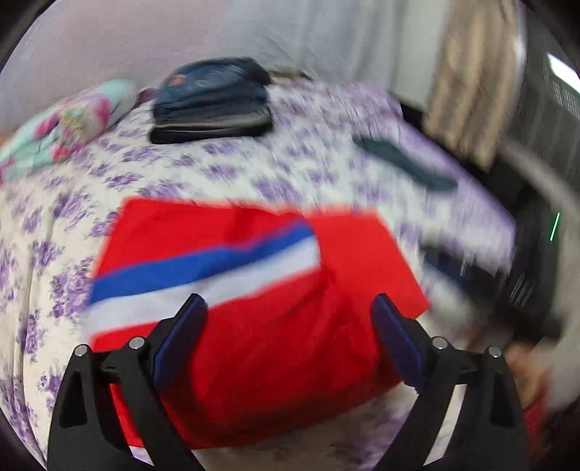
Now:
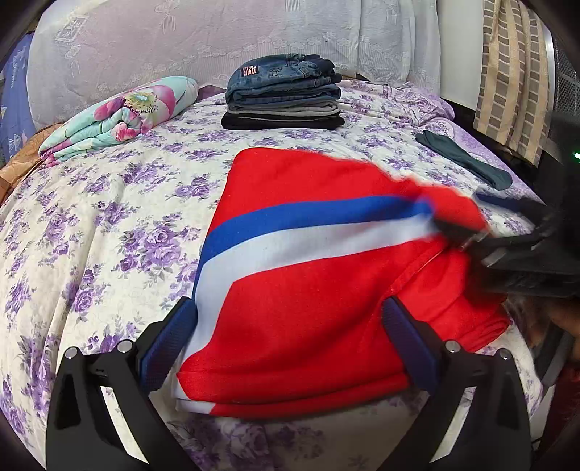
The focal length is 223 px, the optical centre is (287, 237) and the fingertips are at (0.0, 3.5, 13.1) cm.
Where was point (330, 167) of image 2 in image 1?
[204, 216]
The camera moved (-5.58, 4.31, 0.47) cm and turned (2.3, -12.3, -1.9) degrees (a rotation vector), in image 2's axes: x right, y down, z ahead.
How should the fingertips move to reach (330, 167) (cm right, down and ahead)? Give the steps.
In image 1: (204, 216)
Lens distortion: too large to triangulate
Depth ≈ 15.3 cm
Right of the camera ≈ 3.1 cm
Down from the camera ≈ -5.0 cm
Offset = (right, down, depth) - fingertips = (3.1, -5.0, 15.3) - (0.0, 3.5, 13.1) = (3.1, -8.5, 2.2) cm
Would closing now pinch that exact spot? no
